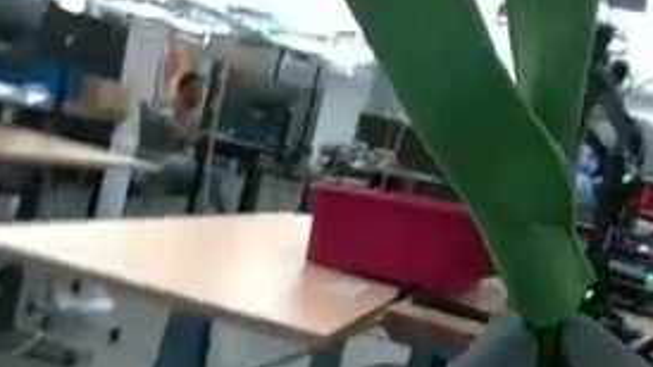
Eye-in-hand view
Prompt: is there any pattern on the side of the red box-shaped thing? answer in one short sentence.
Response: no, its side looks plain red with no clear pattern.

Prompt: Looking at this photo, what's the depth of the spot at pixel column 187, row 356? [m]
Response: 1.63

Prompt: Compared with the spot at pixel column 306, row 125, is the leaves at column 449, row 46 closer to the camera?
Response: yes

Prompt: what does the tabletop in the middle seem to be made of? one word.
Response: wood

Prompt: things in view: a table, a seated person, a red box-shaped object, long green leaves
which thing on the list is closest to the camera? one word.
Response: leaves

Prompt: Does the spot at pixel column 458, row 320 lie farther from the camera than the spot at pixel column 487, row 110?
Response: yes

